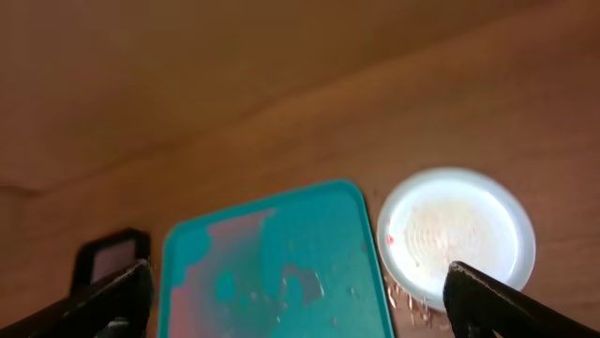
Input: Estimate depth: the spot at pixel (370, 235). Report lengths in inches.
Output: Depth: 18.0 inches.
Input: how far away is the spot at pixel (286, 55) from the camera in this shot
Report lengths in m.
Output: Looks like 0.558 meters.
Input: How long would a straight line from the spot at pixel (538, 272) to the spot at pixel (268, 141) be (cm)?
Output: I get 47.6 centimeters.
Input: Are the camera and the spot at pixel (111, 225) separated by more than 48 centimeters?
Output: yes
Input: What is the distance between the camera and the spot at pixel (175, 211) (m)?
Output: The camera is 0.661 meters from the spot at pixel (175, 211).
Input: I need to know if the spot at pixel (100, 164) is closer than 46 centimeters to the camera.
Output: no
